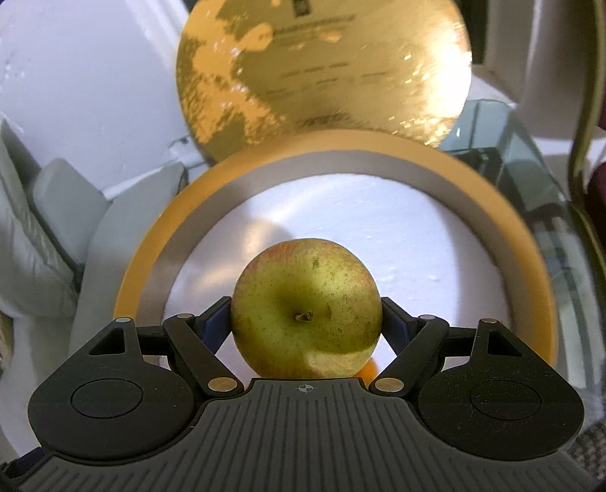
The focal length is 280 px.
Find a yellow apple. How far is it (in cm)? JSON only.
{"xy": [308, 315], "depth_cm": 10.3}
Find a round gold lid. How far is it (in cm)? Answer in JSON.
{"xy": [264, 69], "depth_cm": 26.9}
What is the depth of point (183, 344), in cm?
7.4
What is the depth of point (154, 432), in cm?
3.9
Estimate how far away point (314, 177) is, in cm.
28.9
